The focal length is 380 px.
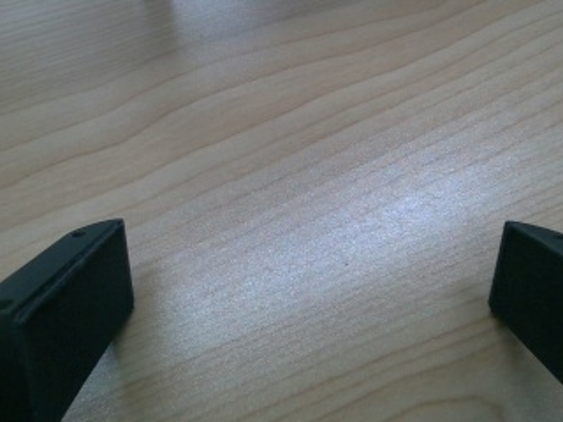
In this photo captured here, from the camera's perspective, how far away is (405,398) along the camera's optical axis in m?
0.089

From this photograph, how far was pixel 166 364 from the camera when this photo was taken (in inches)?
3.59

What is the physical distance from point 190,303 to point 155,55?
0.093 meters

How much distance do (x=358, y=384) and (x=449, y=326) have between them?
2.8 cm

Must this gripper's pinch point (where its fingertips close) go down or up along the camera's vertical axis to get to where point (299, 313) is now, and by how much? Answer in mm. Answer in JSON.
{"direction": "down", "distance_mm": 19}

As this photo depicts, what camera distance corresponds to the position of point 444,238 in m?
0.107

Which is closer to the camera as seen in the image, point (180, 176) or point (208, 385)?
point (208, 385)

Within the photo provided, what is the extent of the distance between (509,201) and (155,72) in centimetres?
12.3

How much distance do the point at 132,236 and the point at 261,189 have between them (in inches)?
1.53

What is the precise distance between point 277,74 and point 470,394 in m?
0.112

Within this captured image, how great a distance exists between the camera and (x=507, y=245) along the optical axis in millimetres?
77

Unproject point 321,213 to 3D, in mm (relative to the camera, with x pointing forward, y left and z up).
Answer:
(110, -11, -1)

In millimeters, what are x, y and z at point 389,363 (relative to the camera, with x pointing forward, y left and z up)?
(92, -26, -37)

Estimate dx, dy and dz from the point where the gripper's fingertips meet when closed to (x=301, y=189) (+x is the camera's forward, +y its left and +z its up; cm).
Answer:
(0.0, 0.3, 1.4)

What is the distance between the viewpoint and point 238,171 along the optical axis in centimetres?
11.6

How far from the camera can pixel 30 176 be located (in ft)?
0.376

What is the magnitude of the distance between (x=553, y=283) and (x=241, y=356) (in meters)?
0.067

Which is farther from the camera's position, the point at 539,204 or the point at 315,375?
the point at 539,204

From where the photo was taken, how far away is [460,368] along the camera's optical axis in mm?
92

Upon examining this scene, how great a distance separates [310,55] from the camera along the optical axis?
139 mm

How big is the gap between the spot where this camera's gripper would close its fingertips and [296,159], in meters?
0.024

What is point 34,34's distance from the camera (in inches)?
5.62

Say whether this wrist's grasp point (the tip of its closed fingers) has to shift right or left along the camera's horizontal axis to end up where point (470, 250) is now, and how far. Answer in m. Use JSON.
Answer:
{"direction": "right", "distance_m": 0.044}

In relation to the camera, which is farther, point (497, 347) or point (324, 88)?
point (324, 88)

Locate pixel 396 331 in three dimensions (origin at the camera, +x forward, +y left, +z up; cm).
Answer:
(9.5, -2.9, -3.0)

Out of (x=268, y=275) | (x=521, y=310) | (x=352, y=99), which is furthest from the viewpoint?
(x=352, y=99)

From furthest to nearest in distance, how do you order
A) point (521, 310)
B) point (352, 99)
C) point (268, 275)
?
point (352, 99)
point (268, 275)
point (521, 310)
